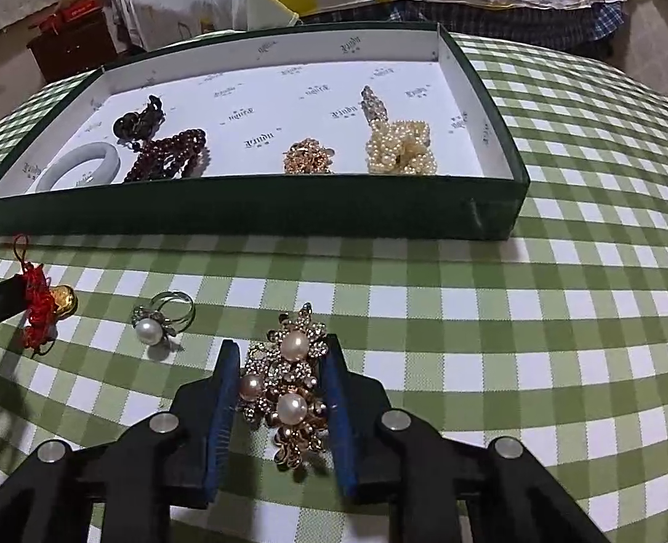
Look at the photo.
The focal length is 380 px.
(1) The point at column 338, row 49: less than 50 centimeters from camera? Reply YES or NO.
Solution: YES
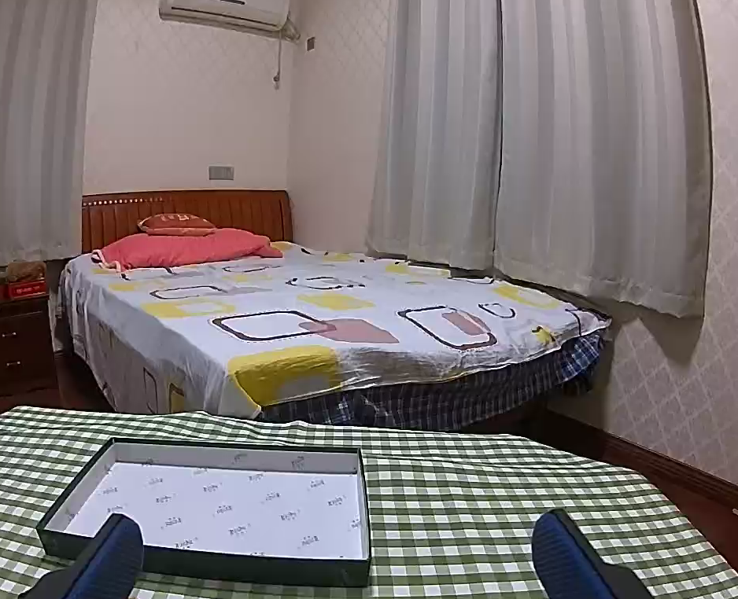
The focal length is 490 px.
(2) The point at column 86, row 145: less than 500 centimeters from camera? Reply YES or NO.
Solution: YES
